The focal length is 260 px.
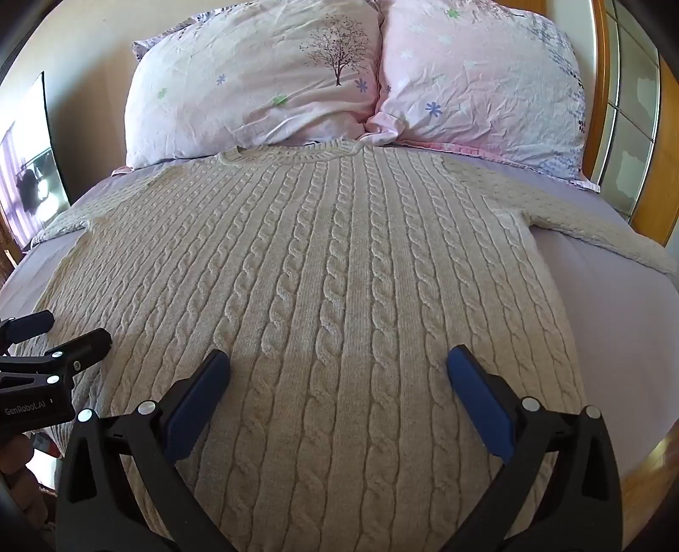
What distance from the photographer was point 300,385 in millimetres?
104

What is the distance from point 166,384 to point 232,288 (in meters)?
0.069

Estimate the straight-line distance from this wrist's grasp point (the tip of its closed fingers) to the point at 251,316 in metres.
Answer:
0.049

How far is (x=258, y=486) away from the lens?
0.235 ft

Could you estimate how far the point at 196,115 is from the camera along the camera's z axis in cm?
33.3

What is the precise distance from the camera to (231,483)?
0.071 meters

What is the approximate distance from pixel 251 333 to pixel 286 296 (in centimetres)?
2.9

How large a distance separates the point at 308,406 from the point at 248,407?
2.6 cm

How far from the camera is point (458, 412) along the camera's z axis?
0.091 metres

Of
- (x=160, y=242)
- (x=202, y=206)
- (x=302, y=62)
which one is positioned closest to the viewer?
(x=160, y=242)

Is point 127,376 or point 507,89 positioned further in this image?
point 507,89

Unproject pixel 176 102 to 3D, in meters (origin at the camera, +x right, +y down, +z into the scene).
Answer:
(-0.286, -0.303, 0.319)

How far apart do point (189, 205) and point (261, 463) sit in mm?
245

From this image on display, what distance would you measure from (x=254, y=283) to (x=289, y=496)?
0.115 m

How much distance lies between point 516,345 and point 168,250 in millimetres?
246

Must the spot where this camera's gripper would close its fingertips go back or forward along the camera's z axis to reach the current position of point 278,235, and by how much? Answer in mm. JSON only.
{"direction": "forward", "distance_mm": 55}

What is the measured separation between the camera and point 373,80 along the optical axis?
35.0 centimetres

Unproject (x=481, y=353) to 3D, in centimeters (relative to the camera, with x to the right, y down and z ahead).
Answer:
(7.0, 3.8, 11.1)

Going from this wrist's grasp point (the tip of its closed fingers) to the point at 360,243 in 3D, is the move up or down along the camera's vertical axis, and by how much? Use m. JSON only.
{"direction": "up", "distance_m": 0.058}

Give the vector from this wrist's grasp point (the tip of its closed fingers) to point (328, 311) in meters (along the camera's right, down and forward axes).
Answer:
(-0.006, -0.018, 0.004)

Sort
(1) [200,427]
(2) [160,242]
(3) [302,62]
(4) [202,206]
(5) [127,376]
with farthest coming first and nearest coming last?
(3) [302,62], (4) [202,206], (2) [160,242], (5) [127,376], (1) [200,427]

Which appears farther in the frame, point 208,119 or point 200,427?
point 208,119

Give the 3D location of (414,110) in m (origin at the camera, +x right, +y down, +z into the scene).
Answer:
(0.117, -0.253, 0.332)

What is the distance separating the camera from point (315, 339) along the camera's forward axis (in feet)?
0.395

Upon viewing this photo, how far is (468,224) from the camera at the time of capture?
0.625 ft

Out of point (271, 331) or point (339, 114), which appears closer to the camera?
point (271, 331)

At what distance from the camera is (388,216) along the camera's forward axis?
0.653ft
